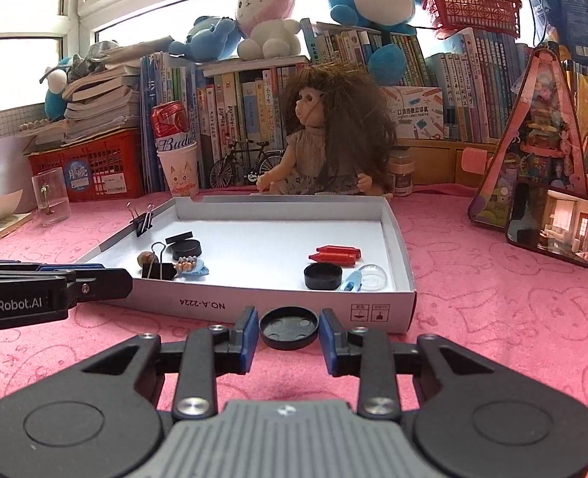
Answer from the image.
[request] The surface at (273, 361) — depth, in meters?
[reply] 0.198 meters from the camera.
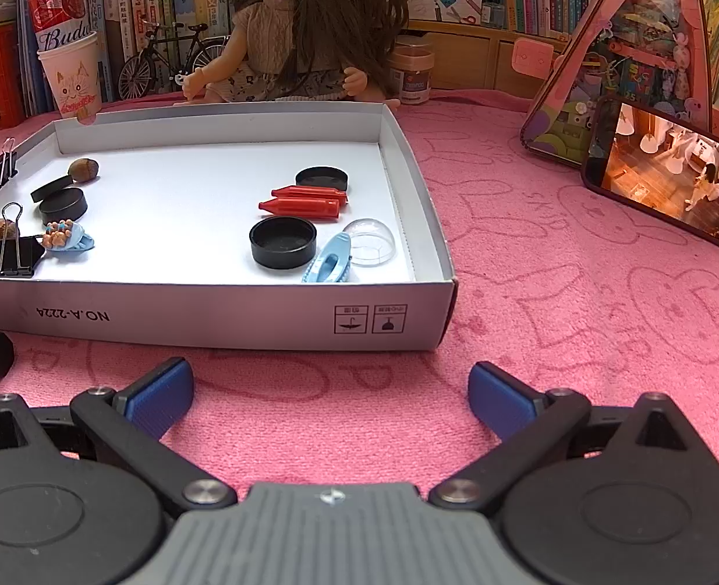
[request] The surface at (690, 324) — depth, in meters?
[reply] 0.190 meters from the camera.
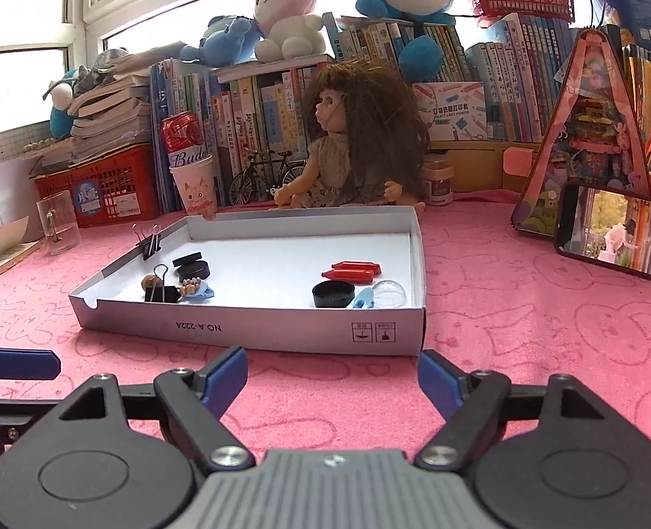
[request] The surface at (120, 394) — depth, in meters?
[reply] 0.075 meters from the camera.
